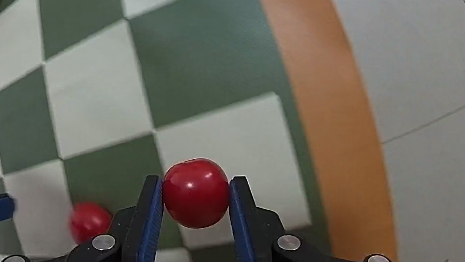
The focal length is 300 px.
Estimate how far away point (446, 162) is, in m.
0.589
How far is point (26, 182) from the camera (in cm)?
21.5
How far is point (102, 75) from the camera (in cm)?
19.5
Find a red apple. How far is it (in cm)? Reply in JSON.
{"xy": [196, 192], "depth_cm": 11.4}
